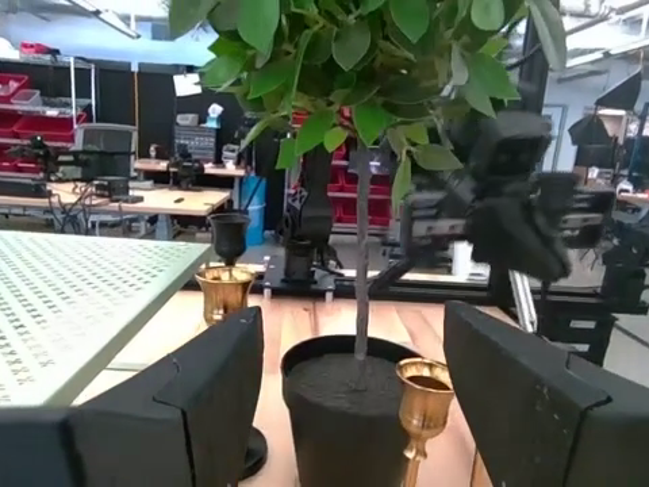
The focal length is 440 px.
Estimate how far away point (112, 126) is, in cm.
297.1
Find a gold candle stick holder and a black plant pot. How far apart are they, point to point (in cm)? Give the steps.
Gold candle stick holder: pixel (423, 374), depth ≈ 21.5 cm
Black plant pot: pixel (350, 438), depth ≈ 28.5 cm
Offset in the image plane ≈ 7.0 cm
Depth offset = 28.5 - 21.5 = 7.0 cm
Distance = sqrt(offset in the image plane^2 + depth offset^2) = sqrt(7.0^2 + 7.0^2) = 9.9 cm
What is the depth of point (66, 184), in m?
2.370
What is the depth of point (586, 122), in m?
4.515
